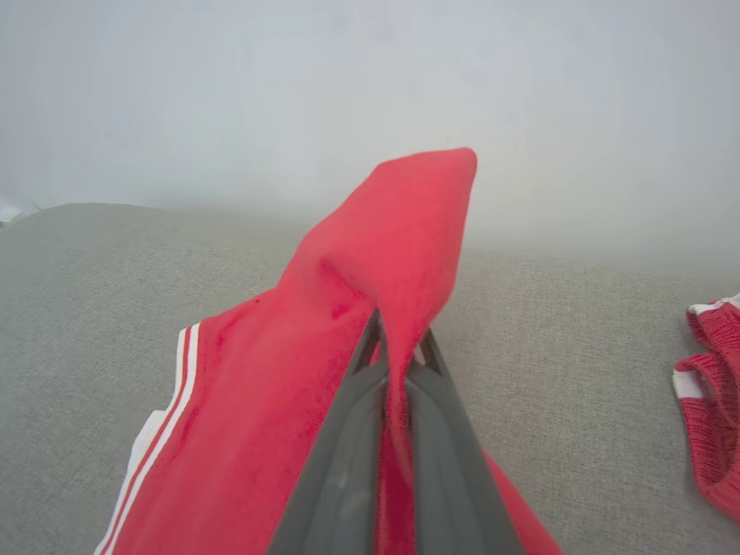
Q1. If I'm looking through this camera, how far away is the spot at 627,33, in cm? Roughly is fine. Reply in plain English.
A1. The spot at 627,33 is at a depth of 28 centimetres.

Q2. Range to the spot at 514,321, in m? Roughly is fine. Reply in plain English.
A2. The spot at 514,321 lies at roughly 0.25 metres from the camera.

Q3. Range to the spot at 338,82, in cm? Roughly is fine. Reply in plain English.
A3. The depth of the spot at 338,82 is 41 centimetres.

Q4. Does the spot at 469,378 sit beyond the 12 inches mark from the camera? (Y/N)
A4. N

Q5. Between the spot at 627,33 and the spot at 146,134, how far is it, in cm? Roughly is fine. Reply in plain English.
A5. The spot at 146,134 and the spot at 627,33 are 60 centimetres apart.

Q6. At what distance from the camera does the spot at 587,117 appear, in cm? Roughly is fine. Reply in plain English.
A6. In camera coordinates, the spot at 587,117 has a depth of 33 centimetres.

